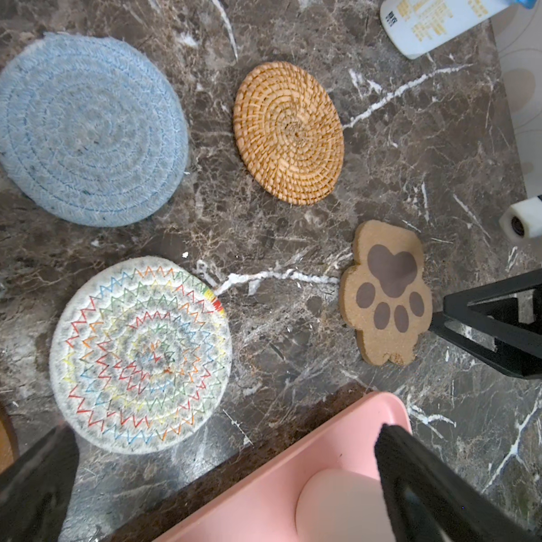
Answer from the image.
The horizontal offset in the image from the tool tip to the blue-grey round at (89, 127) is 0.079m to the left.
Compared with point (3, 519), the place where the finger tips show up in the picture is higher.
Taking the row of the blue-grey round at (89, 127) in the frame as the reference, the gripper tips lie below it.
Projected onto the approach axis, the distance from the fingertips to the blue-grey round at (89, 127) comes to 0.128m.
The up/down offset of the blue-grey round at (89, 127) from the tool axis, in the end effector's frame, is 0.078m up.
